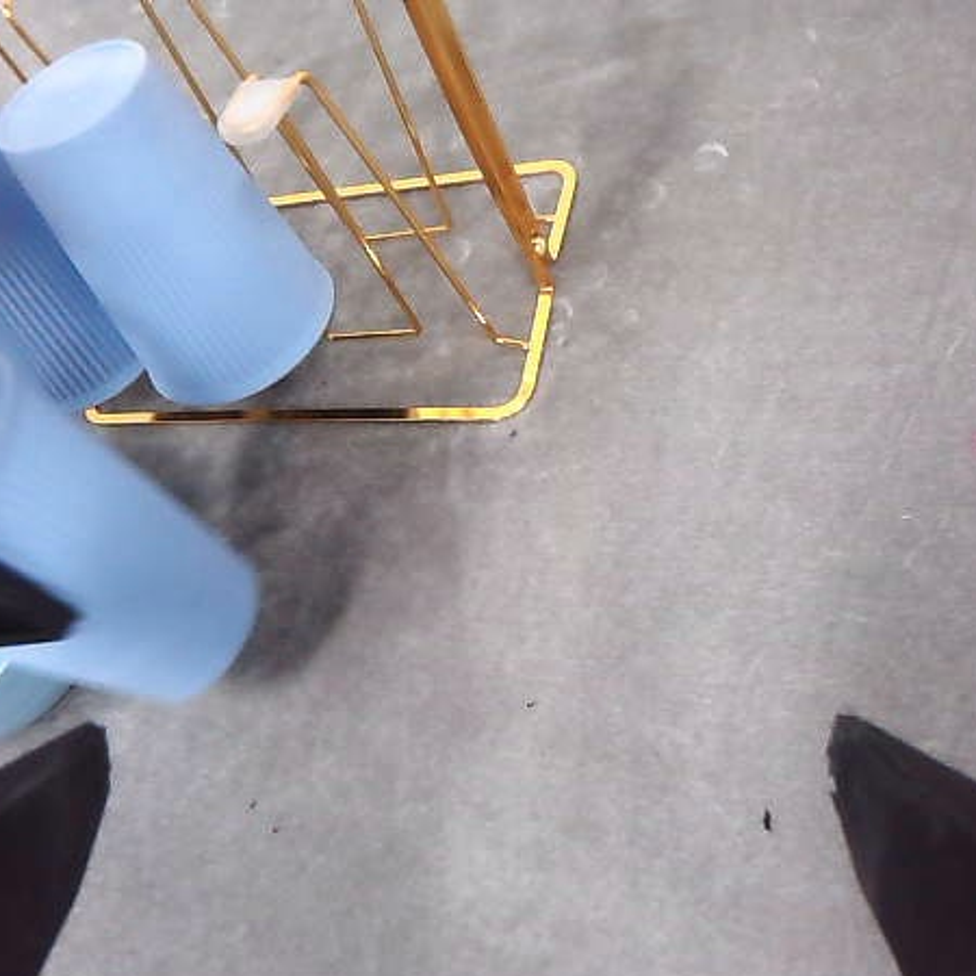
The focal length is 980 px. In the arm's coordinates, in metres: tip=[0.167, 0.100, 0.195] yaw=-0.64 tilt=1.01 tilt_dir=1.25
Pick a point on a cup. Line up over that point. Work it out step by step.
Cup: at (198, 270)
Where the gripper would land: (761, 956)
Gap right in the image ≈ -0.137 m
Gap up in the image ≈ 0.209 m
Image right, in the arm's axes = (cos(yaw), sin(yaw)) = (cos(-0.64), sin(-0.64)) = (0.802, -0.597)
Image up, in the arm's axes = (-sin(yaw), cos(yaw)) = (0.597, 0.802)
Move = gap right · image right + gap up · image up = -0.137 · (0.802, -0.597) + 0.209 · (0.597, 0.802) = (0.015, 0.249) m
Goal = tip + move = (0.167, 0.100) + (0.015, 0.249) = (0.182, 0.349) m
Length of the move = √(0.015² + 0.249²) = 0.249 m
Already lined up (within 0.02 m)? 0.249 ≥ 0.02, so no
